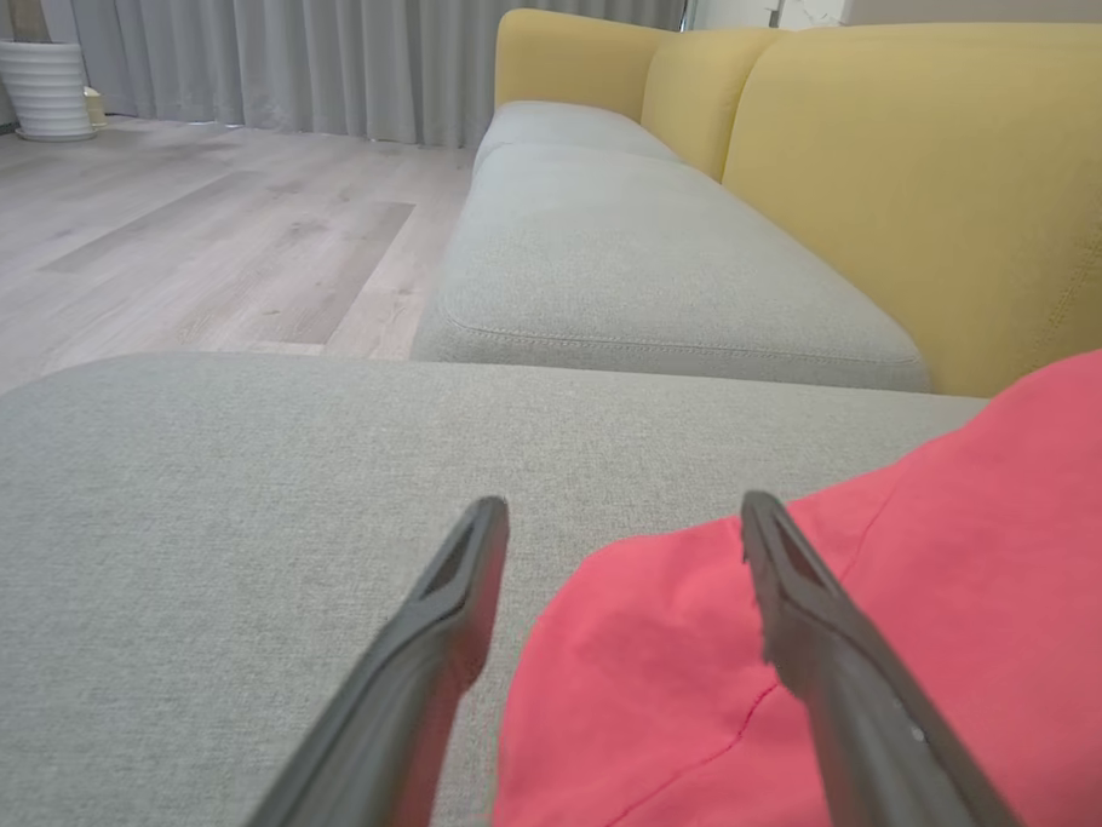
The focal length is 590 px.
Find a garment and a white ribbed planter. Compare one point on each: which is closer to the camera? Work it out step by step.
Garment: pixel (1101, 474), depth ~ 15.6 cm
White ribbed planter: pixel (35, 64), depth ~ 219.1 cm
Comparison: 15.6 < 219.1
Closer: garment
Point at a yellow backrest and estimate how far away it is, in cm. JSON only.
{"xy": [1063, 183], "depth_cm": 54.6}
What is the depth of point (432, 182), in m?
2.50
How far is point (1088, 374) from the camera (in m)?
0.18
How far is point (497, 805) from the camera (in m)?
0.16
